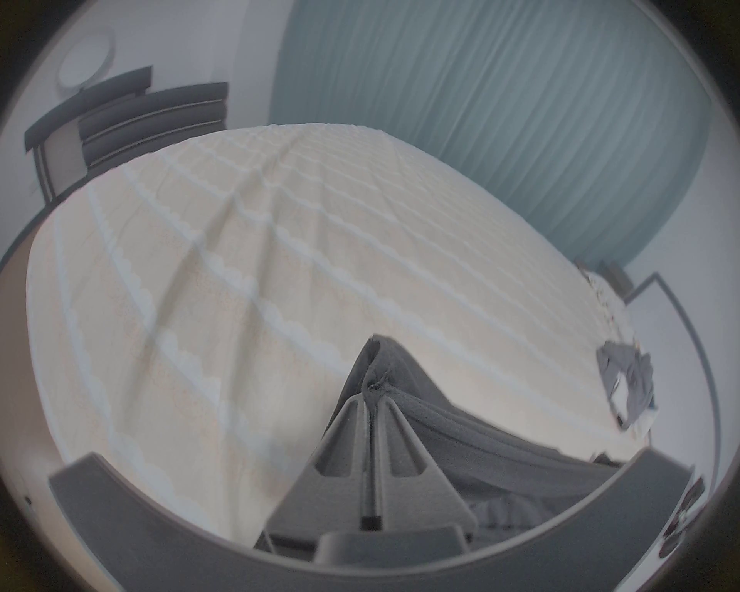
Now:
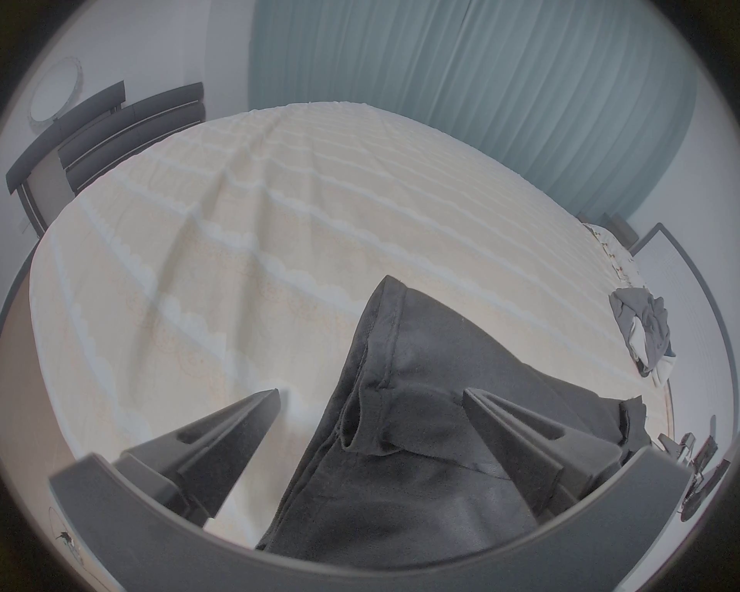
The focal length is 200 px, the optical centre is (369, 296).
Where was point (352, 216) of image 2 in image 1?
[353, 265]
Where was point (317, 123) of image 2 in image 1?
[333, 149]
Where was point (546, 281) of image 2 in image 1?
[534, 340]
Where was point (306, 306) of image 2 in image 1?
[298, 361]
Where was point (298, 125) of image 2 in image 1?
[314, 150]
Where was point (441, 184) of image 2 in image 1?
[445, 231]
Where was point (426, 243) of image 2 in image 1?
[421, 300]
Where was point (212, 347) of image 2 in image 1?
[207, 391]
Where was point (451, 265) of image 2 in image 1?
[442, 325]
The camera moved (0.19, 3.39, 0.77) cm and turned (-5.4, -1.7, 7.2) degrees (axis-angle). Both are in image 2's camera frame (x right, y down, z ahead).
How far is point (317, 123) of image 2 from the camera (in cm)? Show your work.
Match in image 1: (333, 149)
Lens distortion: too large to triangulate
Estimated depth ≈ 40.3 cm
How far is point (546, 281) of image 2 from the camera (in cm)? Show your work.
Match in image 1: (534, 340)
Lens distortion: too large to triangulate
Estimated depth ≈ 24.6 cm
